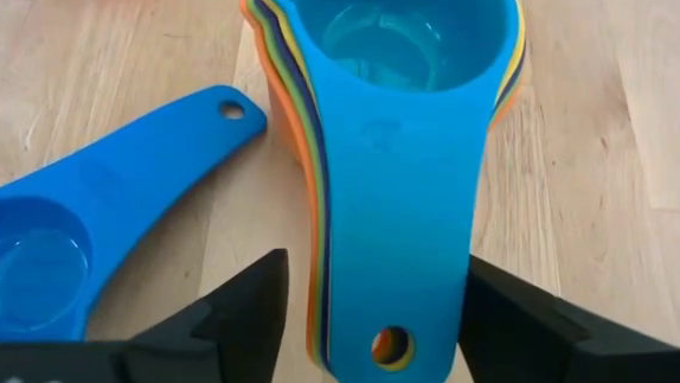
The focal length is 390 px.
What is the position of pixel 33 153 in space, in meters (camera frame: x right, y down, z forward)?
(-0.119, -0.015, 0.142)

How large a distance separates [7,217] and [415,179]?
0.128m

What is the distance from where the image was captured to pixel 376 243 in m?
0.086

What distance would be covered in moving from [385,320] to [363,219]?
0.075 ft

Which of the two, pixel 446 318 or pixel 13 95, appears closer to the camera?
pixel 446 318

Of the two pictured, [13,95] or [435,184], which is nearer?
[435,184]

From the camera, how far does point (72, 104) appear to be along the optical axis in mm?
151

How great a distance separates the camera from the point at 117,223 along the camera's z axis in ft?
0.388

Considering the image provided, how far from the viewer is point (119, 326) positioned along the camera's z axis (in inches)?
4.98

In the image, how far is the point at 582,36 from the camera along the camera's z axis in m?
0.201

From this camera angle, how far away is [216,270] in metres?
0.137

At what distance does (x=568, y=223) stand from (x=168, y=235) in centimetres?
16.1

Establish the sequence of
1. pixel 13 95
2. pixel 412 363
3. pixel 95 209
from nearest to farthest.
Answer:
pixel 412 363
pixel 95 209
pixel 13 95

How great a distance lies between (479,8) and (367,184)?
7.0cm

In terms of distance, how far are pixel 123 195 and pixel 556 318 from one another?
0.124 meters

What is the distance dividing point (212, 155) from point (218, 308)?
8.2 cm

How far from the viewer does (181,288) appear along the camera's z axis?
0.438 ft

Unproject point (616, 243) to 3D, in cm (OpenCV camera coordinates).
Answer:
(11.6, 2.2, 16.3)

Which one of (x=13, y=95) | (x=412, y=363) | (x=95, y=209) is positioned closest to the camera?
(x=412, y=363)

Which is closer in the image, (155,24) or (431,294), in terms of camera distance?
(431,294)

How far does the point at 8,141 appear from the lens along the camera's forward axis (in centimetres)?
14.3

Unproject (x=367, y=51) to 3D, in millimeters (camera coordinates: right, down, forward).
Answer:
(9, -46, 127)

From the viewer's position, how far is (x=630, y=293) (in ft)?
0.511
